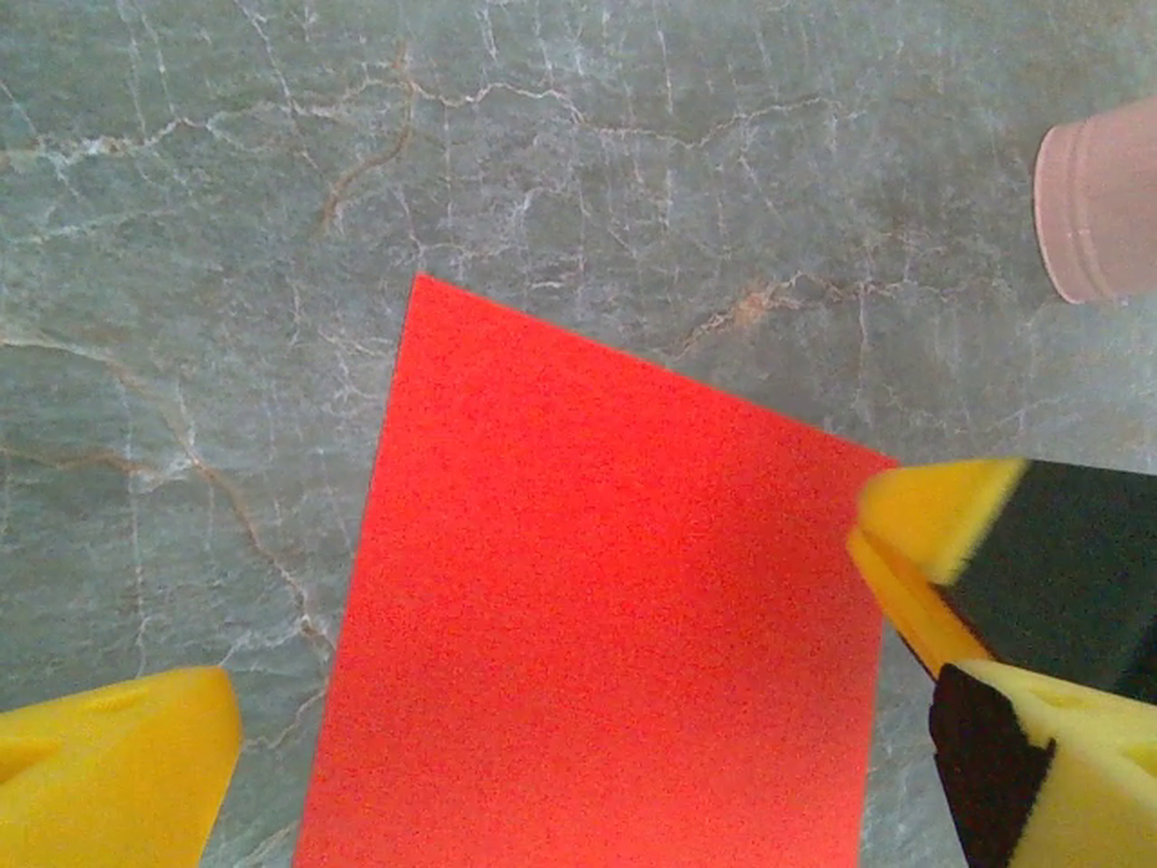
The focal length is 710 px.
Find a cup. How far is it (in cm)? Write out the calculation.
Pixel: (1103, 199)
Endpoints: (1095, 114), (1095, 299)
Apparent span = 299 − 114 = 185 px
True span ≈ 8.7 cm
Depth = focal length × true span ÷ apparent span = 710 × 8.7 ÷ 185 = 33.4 cm
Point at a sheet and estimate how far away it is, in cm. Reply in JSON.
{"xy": [597, 615], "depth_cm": 17.6}
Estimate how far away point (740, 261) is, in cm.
21.0
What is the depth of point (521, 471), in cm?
16.3
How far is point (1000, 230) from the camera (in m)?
0.320
